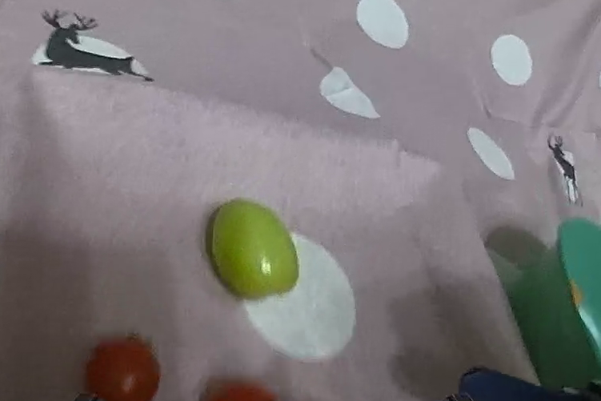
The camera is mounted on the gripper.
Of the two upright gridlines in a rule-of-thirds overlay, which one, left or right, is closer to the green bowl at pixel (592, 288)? right
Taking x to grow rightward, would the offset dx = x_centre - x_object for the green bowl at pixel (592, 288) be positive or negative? negative
